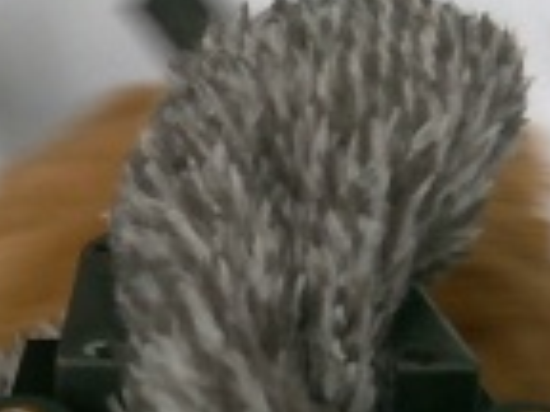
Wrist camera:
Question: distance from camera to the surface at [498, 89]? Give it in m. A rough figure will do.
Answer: roughly 0.10 meters

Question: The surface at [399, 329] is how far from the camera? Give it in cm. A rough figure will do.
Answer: roughly 9 centimeters

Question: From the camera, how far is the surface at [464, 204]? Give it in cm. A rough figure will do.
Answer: roughly 9 centimeters

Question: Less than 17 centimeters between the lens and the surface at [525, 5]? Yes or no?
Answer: no

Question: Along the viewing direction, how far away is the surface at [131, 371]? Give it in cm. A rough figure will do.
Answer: roughly 8 centimeters

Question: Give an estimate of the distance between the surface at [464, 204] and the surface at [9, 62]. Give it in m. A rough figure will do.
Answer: roughly 0.25 meters

